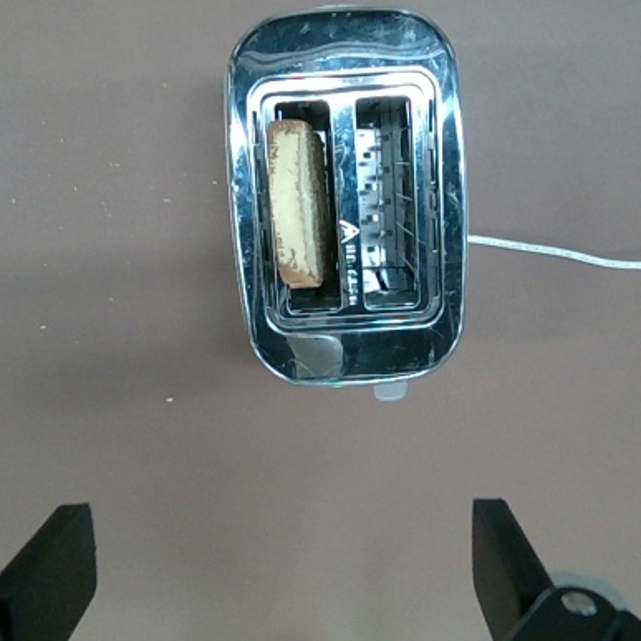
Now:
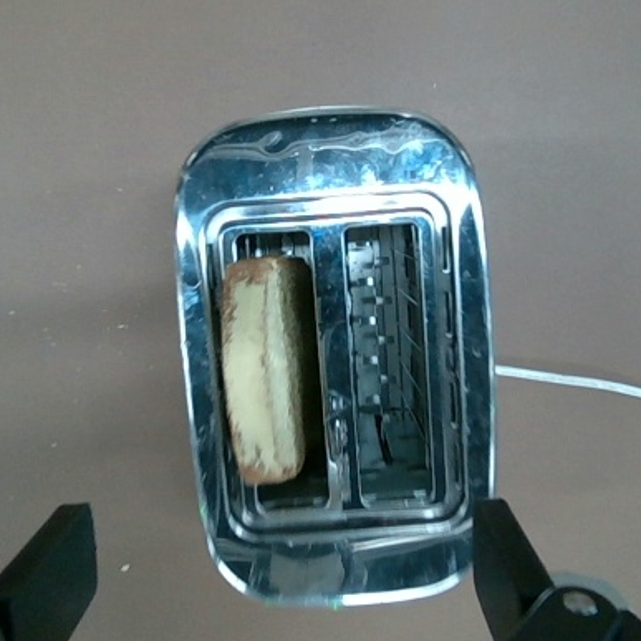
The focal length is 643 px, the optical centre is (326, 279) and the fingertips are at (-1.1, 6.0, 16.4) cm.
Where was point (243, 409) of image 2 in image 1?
[283, 220]
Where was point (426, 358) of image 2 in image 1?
[415, 202]
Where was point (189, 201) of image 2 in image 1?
[239, 76]
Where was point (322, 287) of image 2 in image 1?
[338, 143]
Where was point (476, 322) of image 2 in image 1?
[452, 171]
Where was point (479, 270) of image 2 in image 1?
[456, 131]
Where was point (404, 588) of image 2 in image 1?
[396, 372]
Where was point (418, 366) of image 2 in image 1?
[408, 212]
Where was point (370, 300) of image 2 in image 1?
[372, 177]
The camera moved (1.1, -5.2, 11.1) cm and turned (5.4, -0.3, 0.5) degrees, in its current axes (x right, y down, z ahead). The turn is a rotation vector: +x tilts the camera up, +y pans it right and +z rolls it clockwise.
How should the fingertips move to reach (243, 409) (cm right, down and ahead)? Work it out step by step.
Same point in image 1: (283, 220)
Lens distortion: small
Without the rotation = (283, 220) rotated by (-5.4, 0.3, -0.5) degrees = (286, 281)
Disparity in y = 281 - 409 = -128 px
Pixels from centre = 281 - 279 = 2 px
Depth = (focal length · move down - pixels from centre · move ahead) / disparity = (643 · (-5.2) - 2 · 11.1) / (-128) = (-3343.6 - 22.2) / (-128) = -3365.8 / (-128) = 26.3 cm
Right of the camera = (x - centre x) · depth / focal length = (243 - 326) · 26.3 / 643 = -3.4 cm
Down from the camera = (y - centre y) · depth / focal length = (409 - 279) · 26.3 / 643 = 5.3 cm
Offset = (right, down, depth) - fingertips = (-3.4, 5.3, 26.3) - (-1.1, 6.0, 16.4) = (-2.3, -0.7, 9.9) cm
Is that point where the fingertips would close? no
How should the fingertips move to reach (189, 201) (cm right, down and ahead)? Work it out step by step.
Same point in image 1: (239, 76)
Lens distortion: small
Without the rotation = (239, 76) rotated by (-5.4, 0.3, -0.5) degrees = (243, 142)
Disparity in y = 142 - 201 = -59 px
Pixels from centre = 142 - 279 = -137 px
Depth = (focal length · move down - pixels from centre · move ahead) / disparity = (643 · (-5.2) - (-137) · 11.1) / (-59) = (-3343.6 - (-1520.7)) / (-59) = -1822.9 / (-59) = 30.9 cm
Right of the camera = (x - centre x) · depth / focal length = (189 - 326) · 30.9 / 643 = -6.6 cm
Down from the camera = (y - centre y) · depth / focal length = (201 - 279) · 30.9 / 643 = -3.7 cm
Offset = (right, down, depth) - fingertips = (-6.6, -3.7, 30.9) - (-1.1, 6.0, 16.4) = (-5.5, -9.7, 14.5) cm
Is that point where the fingertips would close? no
